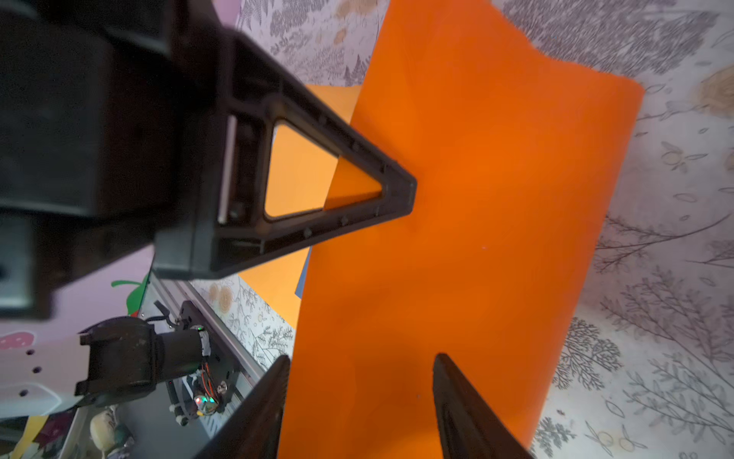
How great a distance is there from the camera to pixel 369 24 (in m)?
0.316

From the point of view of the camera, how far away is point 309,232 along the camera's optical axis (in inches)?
3.54

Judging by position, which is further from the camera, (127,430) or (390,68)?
(127,430)

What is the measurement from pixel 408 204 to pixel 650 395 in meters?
0.179

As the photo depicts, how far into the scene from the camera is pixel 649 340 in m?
0.149

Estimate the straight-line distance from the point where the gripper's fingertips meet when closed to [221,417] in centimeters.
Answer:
39.4

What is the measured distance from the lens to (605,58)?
18.0cm

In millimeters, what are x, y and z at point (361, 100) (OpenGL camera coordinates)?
(-1, 49, -110)

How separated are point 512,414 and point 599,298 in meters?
0.089

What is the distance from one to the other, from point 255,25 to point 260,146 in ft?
1.817

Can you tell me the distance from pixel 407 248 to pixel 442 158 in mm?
45

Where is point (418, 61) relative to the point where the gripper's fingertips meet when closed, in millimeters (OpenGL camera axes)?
(25, 117, -19)

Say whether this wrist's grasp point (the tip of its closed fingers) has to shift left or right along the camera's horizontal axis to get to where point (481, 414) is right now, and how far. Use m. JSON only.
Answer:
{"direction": "right", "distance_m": 0.031}

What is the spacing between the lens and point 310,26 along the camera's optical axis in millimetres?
385

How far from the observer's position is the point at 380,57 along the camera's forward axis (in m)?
0.108

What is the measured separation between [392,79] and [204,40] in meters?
0.073

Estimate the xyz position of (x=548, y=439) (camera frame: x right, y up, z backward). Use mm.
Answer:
(121, -132, -168)

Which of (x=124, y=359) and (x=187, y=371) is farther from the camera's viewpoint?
(x=187, y=371)

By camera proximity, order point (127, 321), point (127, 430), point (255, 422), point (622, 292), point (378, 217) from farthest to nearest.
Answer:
point (127, 430), point (127, 321), point (622, 292), point (378, 217), point (255, 422)

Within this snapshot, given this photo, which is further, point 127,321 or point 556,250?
point 127,321

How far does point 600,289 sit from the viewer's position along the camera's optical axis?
0.539ft

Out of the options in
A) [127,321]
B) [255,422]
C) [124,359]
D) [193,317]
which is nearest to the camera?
[255,422]

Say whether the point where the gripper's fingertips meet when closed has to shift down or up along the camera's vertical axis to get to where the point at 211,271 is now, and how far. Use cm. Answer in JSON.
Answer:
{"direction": "up", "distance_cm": 3.8}

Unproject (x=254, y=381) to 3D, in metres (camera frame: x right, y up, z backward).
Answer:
(-0.142, -0.194, -0.338)

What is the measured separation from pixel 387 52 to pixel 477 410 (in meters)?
0.122

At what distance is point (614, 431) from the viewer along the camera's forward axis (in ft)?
0.498

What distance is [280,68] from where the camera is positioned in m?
0.075
